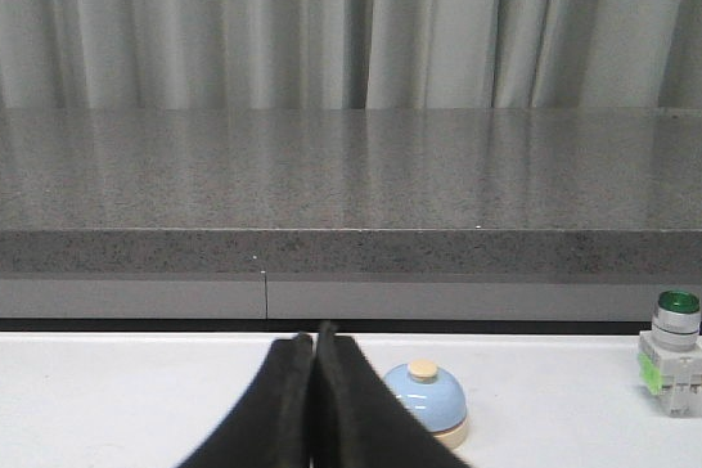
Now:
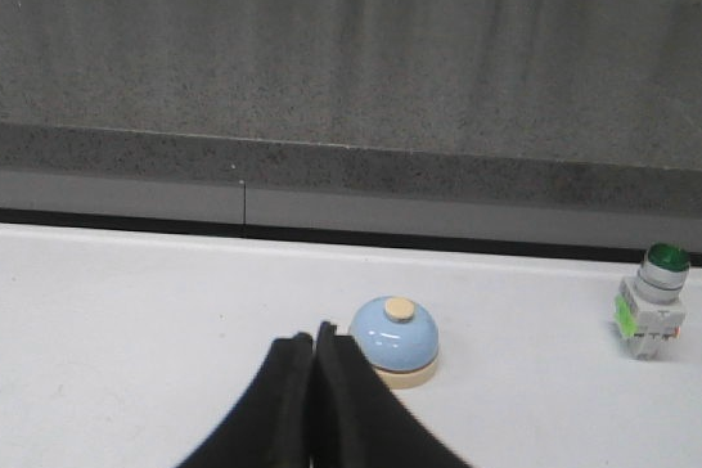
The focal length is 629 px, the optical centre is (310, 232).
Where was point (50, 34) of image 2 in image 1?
[87, 168]
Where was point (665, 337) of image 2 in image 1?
[693, 388]
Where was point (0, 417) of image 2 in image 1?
out of view
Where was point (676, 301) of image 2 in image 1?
[696, 347]
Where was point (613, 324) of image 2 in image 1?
[642, 387]
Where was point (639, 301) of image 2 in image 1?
[660, 351]
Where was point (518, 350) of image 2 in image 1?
[548, 413]
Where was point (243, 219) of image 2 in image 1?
[265, 313]
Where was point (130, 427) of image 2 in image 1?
out of view
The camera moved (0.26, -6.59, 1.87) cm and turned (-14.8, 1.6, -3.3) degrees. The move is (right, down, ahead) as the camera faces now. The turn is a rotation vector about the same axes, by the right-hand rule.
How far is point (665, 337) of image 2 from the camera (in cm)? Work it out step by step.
In image 1: (693, 388)
Lens distortion: small
With the camera's turn undone = (693, 388) rotated by (14.8, -1.6, 3.3) degrees = (653, 241)
Parallax in y = 241 - 337 = -96 px
Pixels from centre = 241 - 232 = 9 px
Depth = (focal length × move down - pixels from centre × move ahead) / parallax = (629 × (-6.59) - 9 × 1.87) / (-96) = (-4145.11 - 16.83) / (-96) = -4161.94 / (-96) = 43.4 cm
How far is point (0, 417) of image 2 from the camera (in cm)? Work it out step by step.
In image 1: out of view, so can't triangulate
Estimated depth ≈ 38.3 cm
